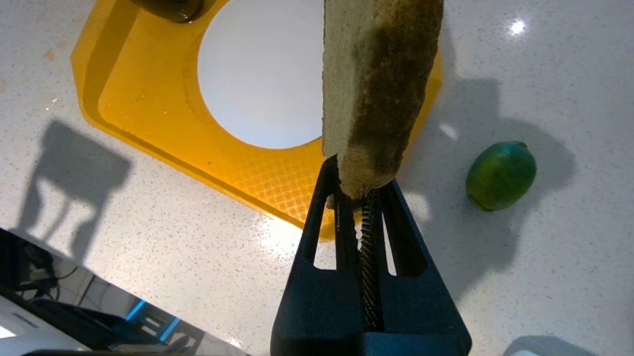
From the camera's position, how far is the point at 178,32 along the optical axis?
457 mm

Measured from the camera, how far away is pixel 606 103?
1.244 feet

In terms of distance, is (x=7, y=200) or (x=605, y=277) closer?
(x=605, y=277)

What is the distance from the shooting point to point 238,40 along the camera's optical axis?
0.410 m

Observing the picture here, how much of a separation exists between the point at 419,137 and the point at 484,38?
131 millimetres

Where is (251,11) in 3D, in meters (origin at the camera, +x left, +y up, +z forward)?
(0.076, 0.191, 0.407)

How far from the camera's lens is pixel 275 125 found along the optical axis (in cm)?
40.6

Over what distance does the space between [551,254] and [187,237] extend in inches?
17.22

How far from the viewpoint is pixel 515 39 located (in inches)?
15.30

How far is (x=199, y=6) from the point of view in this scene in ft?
1.432

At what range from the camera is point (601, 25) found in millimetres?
379

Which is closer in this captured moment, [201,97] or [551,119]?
[551,119]

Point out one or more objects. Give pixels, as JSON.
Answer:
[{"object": "green bread", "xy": [378, 80]}]

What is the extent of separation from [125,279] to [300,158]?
28.4 centimetres

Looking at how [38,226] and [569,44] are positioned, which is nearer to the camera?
[569,44]

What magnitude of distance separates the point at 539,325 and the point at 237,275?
0.361 meters

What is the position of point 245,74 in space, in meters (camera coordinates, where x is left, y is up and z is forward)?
(0.083, 0.120, 0.411)

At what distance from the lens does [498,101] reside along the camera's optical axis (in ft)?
1.282
